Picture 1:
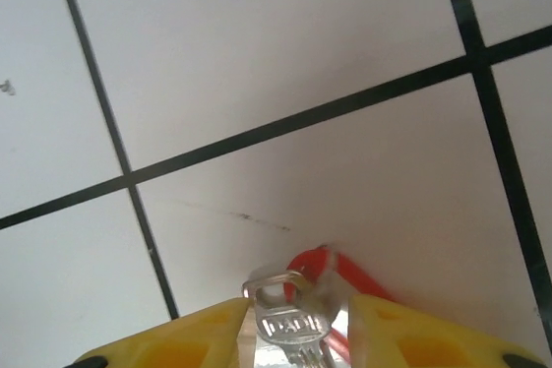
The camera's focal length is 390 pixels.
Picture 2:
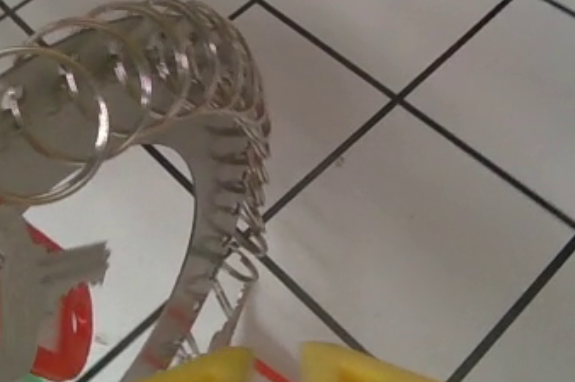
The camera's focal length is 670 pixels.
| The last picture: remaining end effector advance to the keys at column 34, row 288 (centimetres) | 1.7 |
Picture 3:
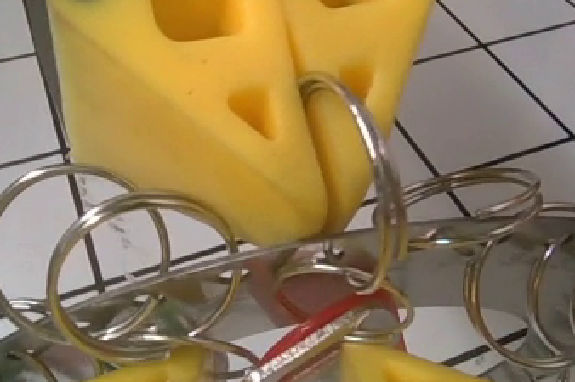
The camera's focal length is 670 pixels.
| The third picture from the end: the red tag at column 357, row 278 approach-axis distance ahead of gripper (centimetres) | 0.7 |
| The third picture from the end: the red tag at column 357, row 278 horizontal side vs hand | right |
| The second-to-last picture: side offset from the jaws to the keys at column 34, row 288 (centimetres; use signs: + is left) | 3.9 |
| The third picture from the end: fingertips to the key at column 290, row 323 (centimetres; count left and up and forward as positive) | 0.3, -0.9, 0.6 |
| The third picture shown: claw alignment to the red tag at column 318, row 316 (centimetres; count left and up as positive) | -0.6, 0.9 |
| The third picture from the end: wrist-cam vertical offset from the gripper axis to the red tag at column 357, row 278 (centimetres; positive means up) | 0.5 |
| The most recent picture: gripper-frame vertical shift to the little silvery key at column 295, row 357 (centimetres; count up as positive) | 0.3 |
